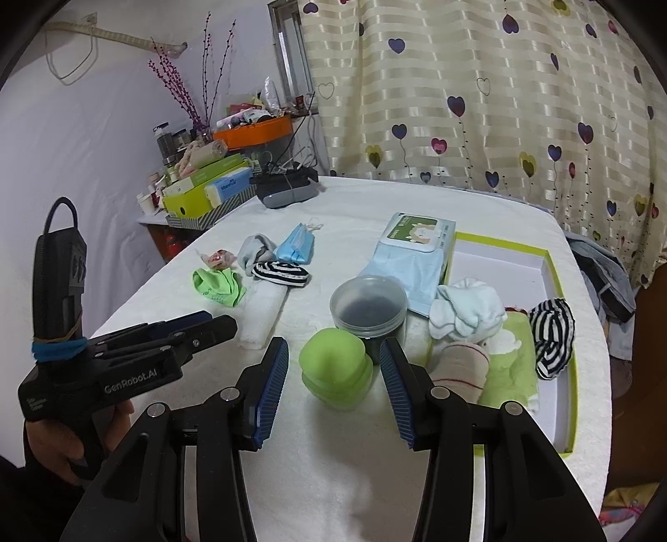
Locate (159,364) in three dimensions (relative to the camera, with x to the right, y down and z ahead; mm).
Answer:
(-91, 45, 108)

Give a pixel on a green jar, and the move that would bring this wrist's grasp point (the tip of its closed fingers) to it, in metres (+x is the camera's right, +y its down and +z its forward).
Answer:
[336, 368], offset (0.002, 0.028, 0.051)

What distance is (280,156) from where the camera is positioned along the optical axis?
89.1cm

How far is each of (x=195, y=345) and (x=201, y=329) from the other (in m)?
0.014

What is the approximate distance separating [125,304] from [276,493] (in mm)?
453

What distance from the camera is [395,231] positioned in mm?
291

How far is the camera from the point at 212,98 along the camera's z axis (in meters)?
0.808

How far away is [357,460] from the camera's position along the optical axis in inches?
6.65

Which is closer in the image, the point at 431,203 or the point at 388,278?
the point at 388,278

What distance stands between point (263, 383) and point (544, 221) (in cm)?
57.2

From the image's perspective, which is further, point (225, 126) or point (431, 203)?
point (225, 126)

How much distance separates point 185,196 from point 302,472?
27.20 inches

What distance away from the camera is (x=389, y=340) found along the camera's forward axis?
4.53 inches

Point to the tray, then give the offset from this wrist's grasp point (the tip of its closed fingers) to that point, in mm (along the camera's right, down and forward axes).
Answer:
(531, 277), offset (280, -40, 152)

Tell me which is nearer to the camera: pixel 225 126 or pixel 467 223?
pixel 467 223

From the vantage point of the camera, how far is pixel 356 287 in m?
0.245

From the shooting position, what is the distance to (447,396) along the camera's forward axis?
7.3 cm

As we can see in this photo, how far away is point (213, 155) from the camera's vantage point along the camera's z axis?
2.284 ft

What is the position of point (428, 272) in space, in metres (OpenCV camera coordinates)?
(0.099, -0.008, 0.250)
